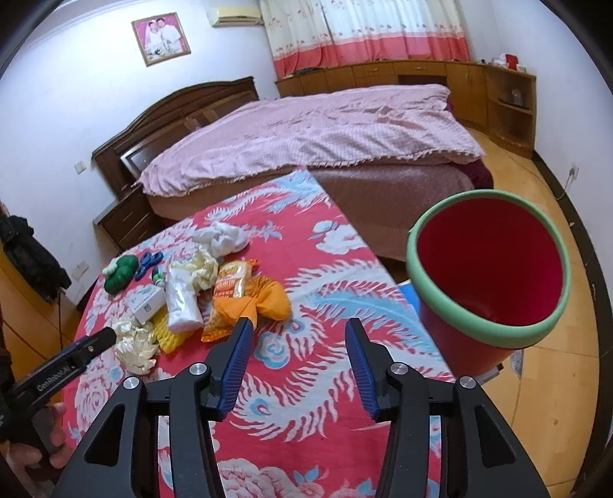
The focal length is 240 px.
- pixel (345, 134) depth value: 67.1 centimetres
- pixel (419, 254) depth estimate: 28.9 centimetres
- the orange wrapper at pixel (249, 303) observed depth: 20.7 centimetres
- extra camera distance pixel (321, 177) compared to pixel (225, 445): 55.2 centimetres
- range to pixel (362, 67): 204.3 centimetres
- Distance (the orange wrapper at pixel (249, 303), pixel (373, 325)): 11.0 centimetres
- lens-to-pixel (277, 303) distance: 20.9 centimetres
